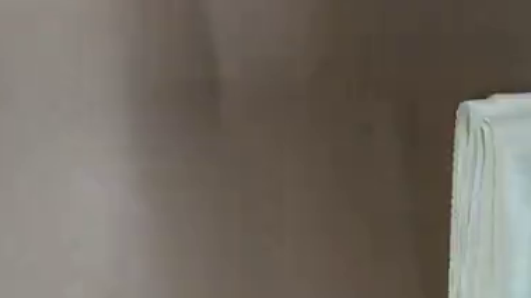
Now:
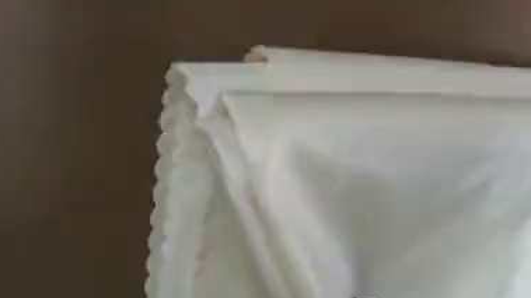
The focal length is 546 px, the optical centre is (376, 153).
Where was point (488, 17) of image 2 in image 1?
out of view
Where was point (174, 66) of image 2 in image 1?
[461, 103]
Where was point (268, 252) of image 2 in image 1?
[508, 179]
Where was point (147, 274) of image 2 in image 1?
[454, 195]
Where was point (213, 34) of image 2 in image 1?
[477, 89]
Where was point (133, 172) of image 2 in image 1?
[448, 150]
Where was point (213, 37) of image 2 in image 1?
[477, 90]
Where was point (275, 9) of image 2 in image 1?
[500, 75]
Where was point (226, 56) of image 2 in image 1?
[482, 98]
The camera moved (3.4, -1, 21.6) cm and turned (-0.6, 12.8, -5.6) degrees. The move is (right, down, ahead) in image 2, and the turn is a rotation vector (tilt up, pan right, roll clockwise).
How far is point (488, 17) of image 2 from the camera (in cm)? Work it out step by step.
In image 1: out of view, so can't triangulate
Depth ≈ 19.0 cm
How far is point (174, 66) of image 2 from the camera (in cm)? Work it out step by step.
In image 1: (461, 103)
Lens distortion: small
With the camera's turn undone = (461, 103) rotated by (0.6, -12.8, 5.6) degrees = (343, 100)
Shift in x = 343 − 174 = 169 px
Pixels from centre = 343 − 376 = -33 px
Depth = (focal length × move right − pixels from centre × move ahead) ÷ shift = (546 × 3.4 − (-33) × 21.6) ÷ 169 = (1856.4 − (-712.8)) ÷ 169 = 2569.2 ÷ 169 = 15.2 cm
